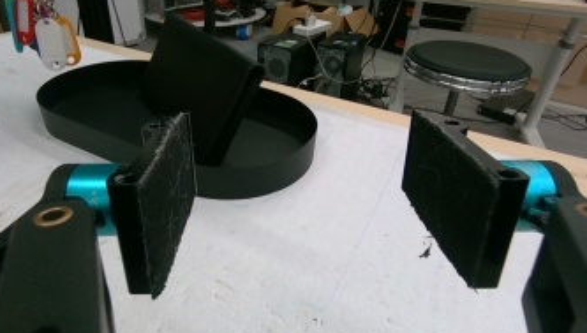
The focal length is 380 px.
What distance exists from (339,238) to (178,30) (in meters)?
0.268

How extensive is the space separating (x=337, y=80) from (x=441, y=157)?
170.4 centimetres

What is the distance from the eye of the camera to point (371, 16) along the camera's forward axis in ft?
8.685

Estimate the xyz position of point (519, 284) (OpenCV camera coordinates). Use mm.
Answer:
(137, 72, 243)

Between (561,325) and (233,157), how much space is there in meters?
0.291

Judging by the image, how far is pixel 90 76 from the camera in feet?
1.410

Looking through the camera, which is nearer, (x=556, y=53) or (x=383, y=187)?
(x=383, y=187)

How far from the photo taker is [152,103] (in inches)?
15.85

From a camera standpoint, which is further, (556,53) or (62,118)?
(556,53)

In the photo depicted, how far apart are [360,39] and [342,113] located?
1536 mm

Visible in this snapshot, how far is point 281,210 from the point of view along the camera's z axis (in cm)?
28.5

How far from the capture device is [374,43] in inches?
107.52

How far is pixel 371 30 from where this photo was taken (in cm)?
262.2

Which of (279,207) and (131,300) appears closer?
(131,300)

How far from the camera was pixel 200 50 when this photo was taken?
13.68 inches

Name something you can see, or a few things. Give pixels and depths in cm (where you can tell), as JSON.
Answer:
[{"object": "tray", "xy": [74, 117]}, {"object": "tags", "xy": [43, 23], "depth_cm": 32.1}]

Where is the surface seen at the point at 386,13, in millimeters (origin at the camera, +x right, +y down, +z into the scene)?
(637, -1052, 2647)

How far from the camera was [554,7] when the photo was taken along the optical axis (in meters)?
1.193
